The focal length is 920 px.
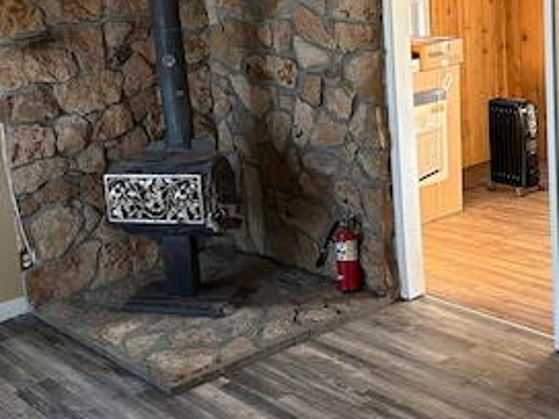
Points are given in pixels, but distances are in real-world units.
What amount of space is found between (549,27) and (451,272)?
5.38 feet

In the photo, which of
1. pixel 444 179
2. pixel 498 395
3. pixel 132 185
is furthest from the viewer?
pixel 444 179

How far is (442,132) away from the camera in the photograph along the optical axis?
562 cm

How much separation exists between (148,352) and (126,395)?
28 cm

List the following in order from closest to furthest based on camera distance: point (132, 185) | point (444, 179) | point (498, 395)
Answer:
1. point (498, 395)
2. point (132, 185)
3. point (444, 179)

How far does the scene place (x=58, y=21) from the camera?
14.2ft

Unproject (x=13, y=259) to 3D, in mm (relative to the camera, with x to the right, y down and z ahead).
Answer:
(-1296, 245, 4455)

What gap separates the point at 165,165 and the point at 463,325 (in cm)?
146

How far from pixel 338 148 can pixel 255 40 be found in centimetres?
74

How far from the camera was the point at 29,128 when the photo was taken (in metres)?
4.35

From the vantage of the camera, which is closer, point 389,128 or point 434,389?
point 434,389

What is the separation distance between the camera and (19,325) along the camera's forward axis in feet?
14.5

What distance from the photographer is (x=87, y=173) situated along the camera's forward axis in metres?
4.58

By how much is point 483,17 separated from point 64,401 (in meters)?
4.09

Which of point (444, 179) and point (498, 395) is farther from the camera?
point (444, 179)

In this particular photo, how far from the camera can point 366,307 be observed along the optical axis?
14.1 ft

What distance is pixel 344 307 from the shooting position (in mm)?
4308

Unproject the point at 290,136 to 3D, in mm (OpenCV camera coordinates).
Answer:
(54, -366, 4604)

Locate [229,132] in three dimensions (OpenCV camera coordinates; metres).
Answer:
(-0.27, -0.42, 4.96)

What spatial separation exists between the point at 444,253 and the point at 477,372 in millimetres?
1419

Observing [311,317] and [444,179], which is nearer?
[311,317]

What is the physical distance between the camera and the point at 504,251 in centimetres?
500

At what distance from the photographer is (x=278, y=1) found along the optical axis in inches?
174
